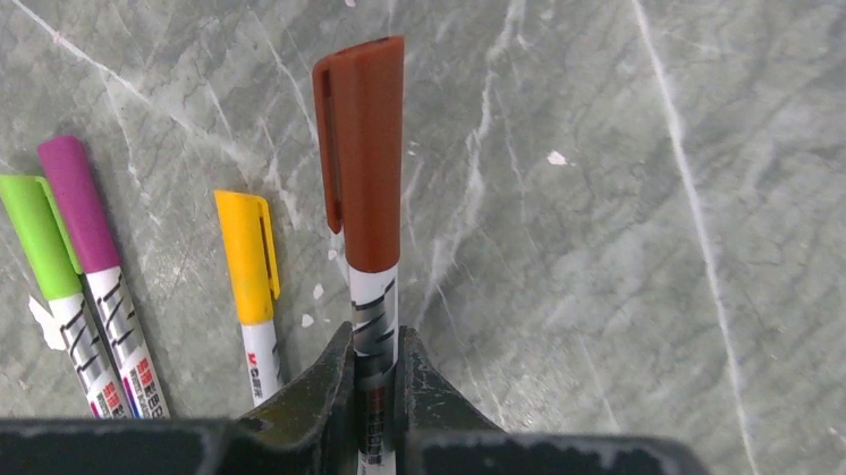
Query: Should the camera pan left to bring the magenta-capped pen near x=61, y=152 to the centre of the shot?
Result: Yes.
Query: After a vertical cut through the gripper's center, which piece, left or right, should I keep to hold on to the magenta-capped pen near x=61, y=152?
Result: Left.
